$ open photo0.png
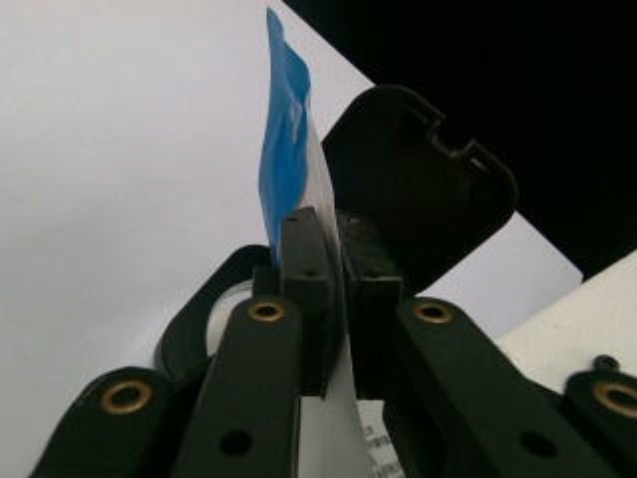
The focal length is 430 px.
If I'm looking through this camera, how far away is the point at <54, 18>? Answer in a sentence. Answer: The distance between the lens and the point at <54, 18> is 12.2 inches.
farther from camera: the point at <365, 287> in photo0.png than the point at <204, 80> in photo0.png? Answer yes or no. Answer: no
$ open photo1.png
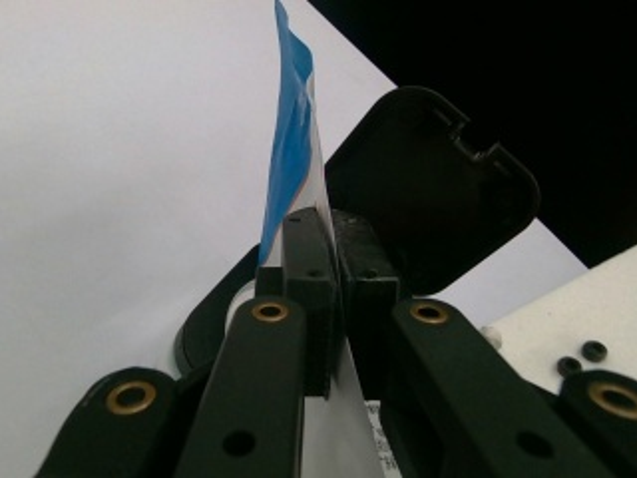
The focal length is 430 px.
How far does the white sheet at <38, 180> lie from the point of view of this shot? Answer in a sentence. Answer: Along the camera's viewing axis, the white sheet at <38, 180> is 9.3 inches out.
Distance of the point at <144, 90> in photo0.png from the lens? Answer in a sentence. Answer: The camera is separated from the point at <144, 90> in photo0.png by 12.4 inches.
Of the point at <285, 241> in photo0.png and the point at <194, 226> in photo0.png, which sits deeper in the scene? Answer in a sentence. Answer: Between the point at <285, 241> in photo0.png and the point at <194, 226> in photo0.png, the greater distance from the camera belongs to the point at <194, 226> in photo0.png.
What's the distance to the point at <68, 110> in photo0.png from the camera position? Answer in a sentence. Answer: From where the picture was taken, the point at <68, 110> in photo0.png is about 10.8 inches away.
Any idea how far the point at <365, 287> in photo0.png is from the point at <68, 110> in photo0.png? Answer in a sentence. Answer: From the point at <365, 287> in photo0.png to the point at <68, 110> in photo0.png it is 10.9 inches.
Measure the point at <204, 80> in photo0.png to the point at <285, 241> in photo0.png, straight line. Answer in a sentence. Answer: The direct distance between the point at <204, 80> in photo0.png and the point at <285, 241> in photo0.png works out to 11.9 inches.
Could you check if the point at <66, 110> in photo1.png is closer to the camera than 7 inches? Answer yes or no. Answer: no
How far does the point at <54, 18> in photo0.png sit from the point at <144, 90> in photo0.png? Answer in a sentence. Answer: The vector from the point at <144, 90> in photo0.png to the point at <54, 18> in photo0.png has a length of 3.5 inches.
